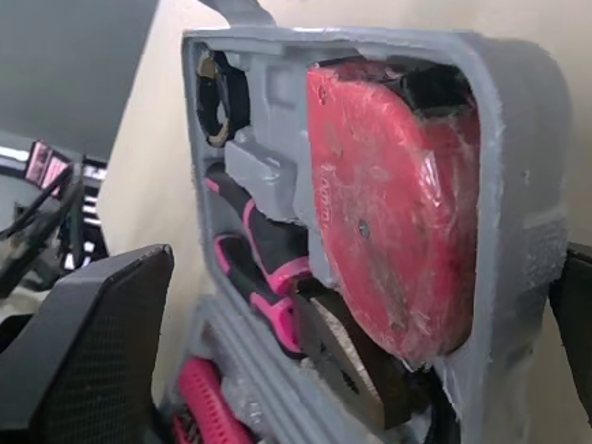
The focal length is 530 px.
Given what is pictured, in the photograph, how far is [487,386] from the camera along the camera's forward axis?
89 mm

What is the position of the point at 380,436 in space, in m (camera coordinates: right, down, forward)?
(0.022, 0.056, 0.140)

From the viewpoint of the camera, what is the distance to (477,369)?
89 millimetres

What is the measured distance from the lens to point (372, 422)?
0.465 ft

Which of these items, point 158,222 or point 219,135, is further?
point 158,222

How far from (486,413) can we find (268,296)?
113mm

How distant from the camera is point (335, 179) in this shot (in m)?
0.109

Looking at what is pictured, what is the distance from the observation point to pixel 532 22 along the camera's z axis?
0.491ft

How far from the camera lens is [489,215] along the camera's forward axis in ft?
0.242

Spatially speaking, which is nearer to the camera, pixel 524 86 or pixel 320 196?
pixel 524 86

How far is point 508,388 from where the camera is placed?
0.092m

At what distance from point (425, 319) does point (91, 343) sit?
5.5 centimetres

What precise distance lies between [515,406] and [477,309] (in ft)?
0.077

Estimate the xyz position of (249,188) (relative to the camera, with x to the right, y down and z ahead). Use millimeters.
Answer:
(-16, -11, 184)

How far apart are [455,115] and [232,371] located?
0.643 feet

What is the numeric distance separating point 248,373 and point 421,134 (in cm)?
16.7

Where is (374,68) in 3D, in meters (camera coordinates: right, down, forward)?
(0.015, -0.028, 0.098)

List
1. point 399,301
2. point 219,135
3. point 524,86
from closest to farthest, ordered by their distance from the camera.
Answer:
point 524,86 < point 399,301 < point 219,135

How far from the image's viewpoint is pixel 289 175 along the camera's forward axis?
0.521 feet

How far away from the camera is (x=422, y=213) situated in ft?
0.283

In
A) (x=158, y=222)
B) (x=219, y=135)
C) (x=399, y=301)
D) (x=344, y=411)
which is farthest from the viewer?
(x=158, y=222)

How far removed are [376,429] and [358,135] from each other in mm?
84
